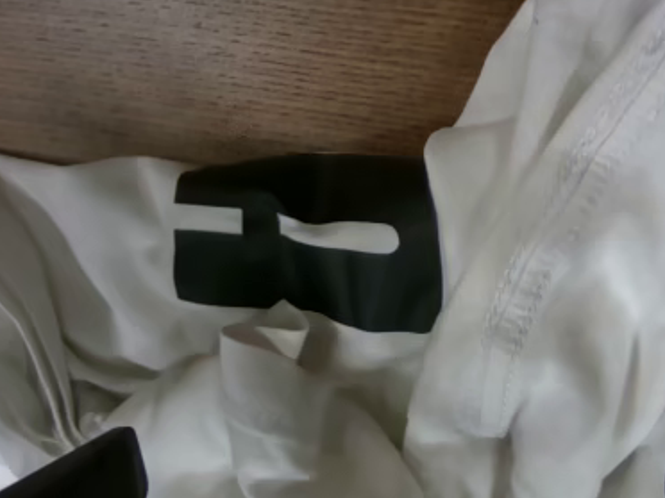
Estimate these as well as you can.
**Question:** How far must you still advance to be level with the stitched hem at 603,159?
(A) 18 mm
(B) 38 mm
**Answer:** (B) 38 mm

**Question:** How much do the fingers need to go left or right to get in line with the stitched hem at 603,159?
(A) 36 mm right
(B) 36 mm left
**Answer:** (A) 36 mm right

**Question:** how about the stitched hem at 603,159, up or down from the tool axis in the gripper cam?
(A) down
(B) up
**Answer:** (B) up

